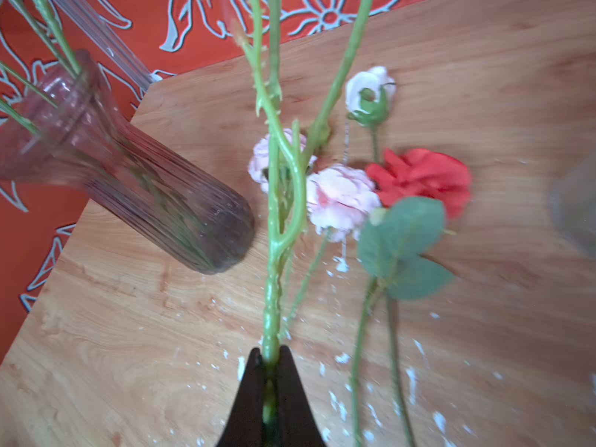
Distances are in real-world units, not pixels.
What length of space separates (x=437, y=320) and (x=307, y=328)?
109 millimetres

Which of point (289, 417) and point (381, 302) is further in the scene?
point (381, 302)

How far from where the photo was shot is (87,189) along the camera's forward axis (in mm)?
165

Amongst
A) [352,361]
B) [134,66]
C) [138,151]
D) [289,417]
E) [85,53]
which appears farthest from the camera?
[134,66]

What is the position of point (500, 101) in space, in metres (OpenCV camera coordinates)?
(0.197, -0.113, 0.266)

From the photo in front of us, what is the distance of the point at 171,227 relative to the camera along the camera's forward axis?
21.7 cm

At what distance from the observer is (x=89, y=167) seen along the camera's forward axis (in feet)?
0.489

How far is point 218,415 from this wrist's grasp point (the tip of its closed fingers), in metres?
0.206

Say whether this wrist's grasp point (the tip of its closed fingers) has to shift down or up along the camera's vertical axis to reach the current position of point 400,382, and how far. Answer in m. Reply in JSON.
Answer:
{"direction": "down", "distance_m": 0.068}

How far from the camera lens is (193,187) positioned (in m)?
0.226

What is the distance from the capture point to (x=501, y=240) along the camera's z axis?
22.2 cm

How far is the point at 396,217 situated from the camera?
0.682 feet

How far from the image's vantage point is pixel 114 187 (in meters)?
0.171

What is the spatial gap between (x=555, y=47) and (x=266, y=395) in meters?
0.384

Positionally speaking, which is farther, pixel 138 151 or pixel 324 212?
pixel 324 212

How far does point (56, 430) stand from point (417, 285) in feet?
1.542

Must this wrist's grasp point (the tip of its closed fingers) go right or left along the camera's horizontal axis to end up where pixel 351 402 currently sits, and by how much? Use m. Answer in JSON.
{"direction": "right", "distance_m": 0.053}

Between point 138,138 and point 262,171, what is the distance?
0.133 meters

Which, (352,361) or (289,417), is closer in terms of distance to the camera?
(289,417)

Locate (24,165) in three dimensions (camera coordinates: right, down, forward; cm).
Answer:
(-15.3, -3.0, 12.2)

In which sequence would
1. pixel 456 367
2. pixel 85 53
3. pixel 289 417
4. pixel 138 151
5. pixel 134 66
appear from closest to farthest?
pixel 289 417 → pixel 85 53 → pixel 138 151 → pixel 456 367 → pixel 134 66

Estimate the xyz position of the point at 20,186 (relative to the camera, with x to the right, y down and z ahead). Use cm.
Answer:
(-55.4, -6.9, 43.7)

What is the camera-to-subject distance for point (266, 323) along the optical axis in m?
0.082

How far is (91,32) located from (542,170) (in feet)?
2.670

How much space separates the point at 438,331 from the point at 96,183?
0.914 feet

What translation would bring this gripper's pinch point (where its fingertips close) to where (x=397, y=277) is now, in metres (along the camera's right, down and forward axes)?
(0.093, -0.006, 0.126)

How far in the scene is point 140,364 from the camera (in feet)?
0.969
